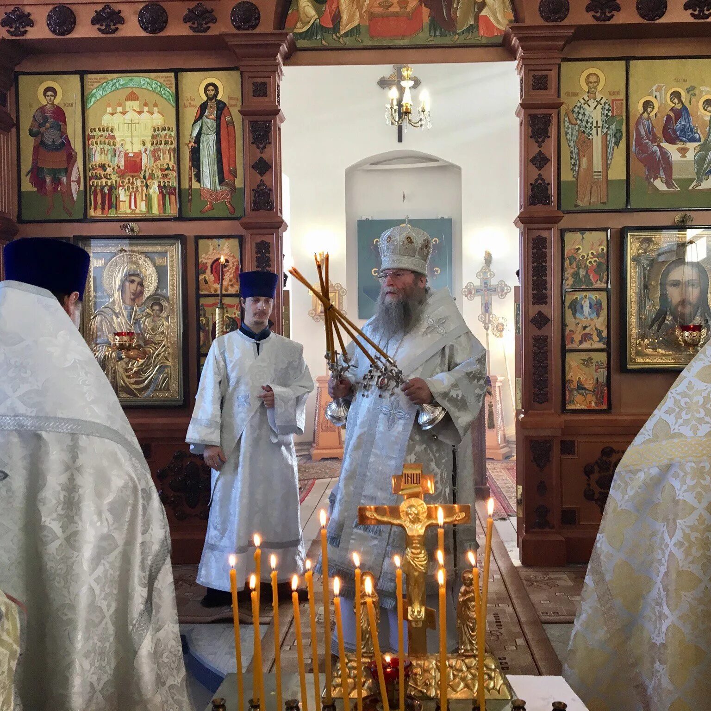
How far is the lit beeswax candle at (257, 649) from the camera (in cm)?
173.4
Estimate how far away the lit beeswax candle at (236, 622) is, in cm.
170.4
